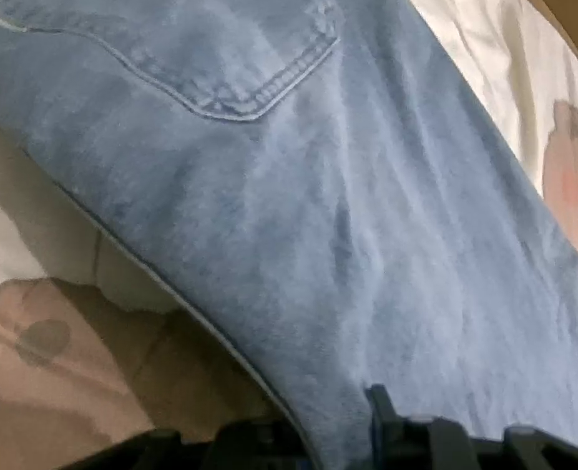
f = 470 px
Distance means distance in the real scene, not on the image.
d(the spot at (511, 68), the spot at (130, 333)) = 0.409 metres.
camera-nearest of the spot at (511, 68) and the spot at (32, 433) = The spot at (32, 433).
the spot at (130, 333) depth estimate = 0.206 metres.
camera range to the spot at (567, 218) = 0.392 metres.
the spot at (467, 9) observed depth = 0.388 metres.
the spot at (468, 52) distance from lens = 0.370 metres.
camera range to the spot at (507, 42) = 0.408 metres.
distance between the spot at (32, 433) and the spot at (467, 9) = 0.473 metres.
